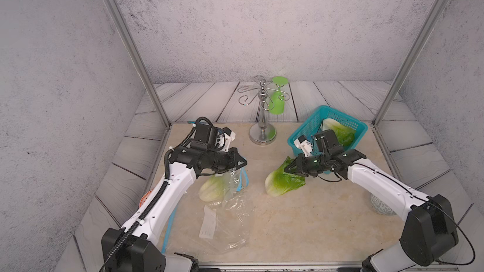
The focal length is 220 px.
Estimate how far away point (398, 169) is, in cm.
108.4
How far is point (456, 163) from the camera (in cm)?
77.3
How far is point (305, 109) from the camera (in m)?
1.21
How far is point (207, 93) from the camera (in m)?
1.13
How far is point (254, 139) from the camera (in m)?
1.16
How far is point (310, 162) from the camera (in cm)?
74.2
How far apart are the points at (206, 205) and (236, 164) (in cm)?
34.0
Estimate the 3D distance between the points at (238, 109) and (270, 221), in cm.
61.8
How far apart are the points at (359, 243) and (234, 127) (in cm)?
79.6
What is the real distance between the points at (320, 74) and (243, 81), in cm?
36.8
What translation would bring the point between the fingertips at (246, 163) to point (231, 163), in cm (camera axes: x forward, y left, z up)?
-9.5, 4.0, 1.1
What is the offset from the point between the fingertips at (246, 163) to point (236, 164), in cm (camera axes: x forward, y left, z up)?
-10.7, 2.5, 0.8
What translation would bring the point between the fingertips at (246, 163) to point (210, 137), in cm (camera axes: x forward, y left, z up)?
-15.1, 9.4, 9.1
